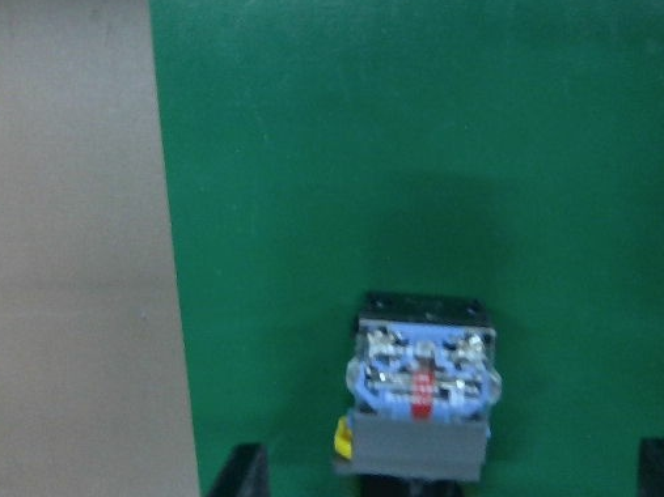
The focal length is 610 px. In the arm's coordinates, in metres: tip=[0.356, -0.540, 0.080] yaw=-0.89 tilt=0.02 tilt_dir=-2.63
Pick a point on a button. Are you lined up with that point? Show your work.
Button: at (421, 398)
Where the gripper would land: (450, 458)
Error right in the image ≈ -0.008 m
Error up in the image ≈ 0.022 m
Image right, in the arm's axes = (cos(yaw), sin(yaw)) = (cos(-0.89), sin(-0.89)) = (0.629, -0.777)
Image up, in the arm's axes = (-sin(yaw), cos(yaw)) = (0.777, 0.629)
Move = error right × image right + error up × image up = -0.008 × (0.629, -0.777) + 0.022 × (0.777, 0.629) = (0.012, 0.020) m
Target = tip + move = (0.356, -0.540) + (0.012, 0.020) = (0.368, -0.520) m
Length of the move = √(0.012² + 0.020²) = 0.023 m
Lined up (within 0.02 m)? 0.023 ≥ 0.02, so no
